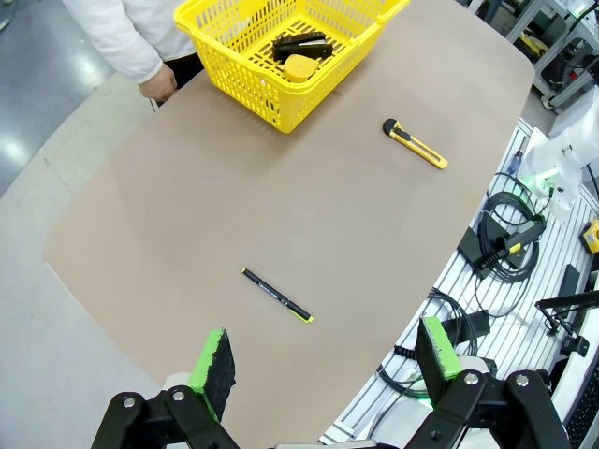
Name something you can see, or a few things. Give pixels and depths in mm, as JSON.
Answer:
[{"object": "tape measure", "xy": [299, 68], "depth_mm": 575}]

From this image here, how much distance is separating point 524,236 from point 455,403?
2.652 ft

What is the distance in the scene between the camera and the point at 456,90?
66.7 cm

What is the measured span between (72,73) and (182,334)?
198.7 cm

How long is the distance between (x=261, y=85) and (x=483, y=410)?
0.469m

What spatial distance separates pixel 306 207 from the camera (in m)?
0.564

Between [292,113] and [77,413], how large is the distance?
1.600 m

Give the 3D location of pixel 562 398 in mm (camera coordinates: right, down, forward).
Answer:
(682, 438, 600)

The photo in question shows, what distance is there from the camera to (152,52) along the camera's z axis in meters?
0.589

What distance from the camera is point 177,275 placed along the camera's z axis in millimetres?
517

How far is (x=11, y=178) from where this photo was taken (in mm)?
1403

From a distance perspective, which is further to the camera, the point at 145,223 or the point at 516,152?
the point at 516,152

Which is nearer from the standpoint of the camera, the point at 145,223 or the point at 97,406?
the point at 145,223

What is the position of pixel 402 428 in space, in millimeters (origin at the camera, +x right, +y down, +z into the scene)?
(205, 394, 565)

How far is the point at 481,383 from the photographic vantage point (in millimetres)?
84

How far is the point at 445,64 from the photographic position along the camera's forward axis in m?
0.685

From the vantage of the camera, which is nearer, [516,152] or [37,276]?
[516,152]

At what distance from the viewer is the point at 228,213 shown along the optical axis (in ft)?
1.799
